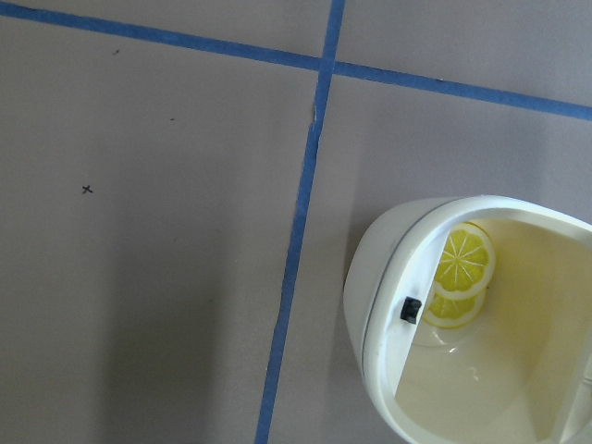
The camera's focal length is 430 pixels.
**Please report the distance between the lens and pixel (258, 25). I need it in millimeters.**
330

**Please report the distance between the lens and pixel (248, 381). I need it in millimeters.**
349

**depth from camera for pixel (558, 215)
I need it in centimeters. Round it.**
21

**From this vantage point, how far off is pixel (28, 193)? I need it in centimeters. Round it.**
33

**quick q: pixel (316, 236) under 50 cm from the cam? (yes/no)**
yes

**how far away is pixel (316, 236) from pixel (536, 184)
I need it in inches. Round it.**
7

